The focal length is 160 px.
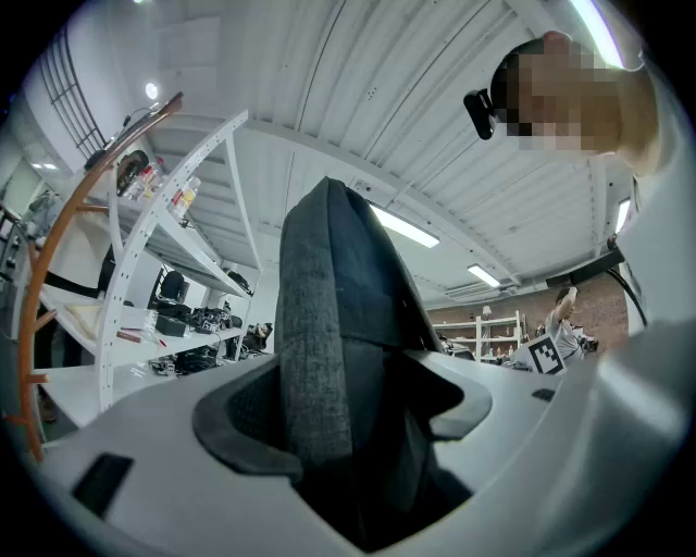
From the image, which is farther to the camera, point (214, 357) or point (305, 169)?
point (305, 169)

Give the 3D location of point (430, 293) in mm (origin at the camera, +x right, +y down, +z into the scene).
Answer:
(2210, 429, 4135)

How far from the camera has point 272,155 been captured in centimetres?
149.5

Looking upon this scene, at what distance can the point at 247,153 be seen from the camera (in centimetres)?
146.3

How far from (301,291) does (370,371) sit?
6.4 centimetres

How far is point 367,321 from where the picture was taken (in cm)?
9.9

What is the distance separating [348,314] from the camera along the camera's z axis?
0.314ft

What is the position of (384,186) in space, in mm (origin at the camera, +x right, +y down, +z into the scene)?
(385, -962, 1585)

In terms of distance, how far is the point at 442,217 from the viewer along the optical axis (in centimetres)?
184.8

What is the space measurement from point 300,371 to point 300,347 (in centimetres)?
1.2

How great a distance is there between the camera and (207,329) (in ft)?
3.01

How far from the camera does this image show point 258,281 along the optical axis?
207.3 cm

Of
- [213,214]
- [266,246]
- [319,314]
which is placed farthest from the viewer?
[266,246]

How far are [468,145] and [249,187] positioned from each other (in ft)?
8.81

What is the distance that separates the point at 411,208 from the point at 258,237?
289.3cm

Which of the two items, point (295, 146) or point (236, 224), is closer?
point (236, 224)

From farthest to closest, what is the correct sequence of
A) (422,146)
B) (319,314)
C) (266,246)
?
(266,246) > (422,146) > (319,314)

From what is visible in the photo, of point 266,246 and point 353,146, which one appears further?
point 266,246

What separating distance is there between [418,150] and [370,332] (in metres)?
1.83

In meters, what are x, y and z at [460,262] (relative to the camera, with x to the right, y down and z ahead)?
(2.178, -0.283, 2.807)

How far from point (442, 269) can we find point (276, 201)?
335.7 cm

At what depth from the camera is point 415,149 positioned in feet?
4.15

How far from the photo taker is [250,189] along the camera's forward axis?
2019 mm
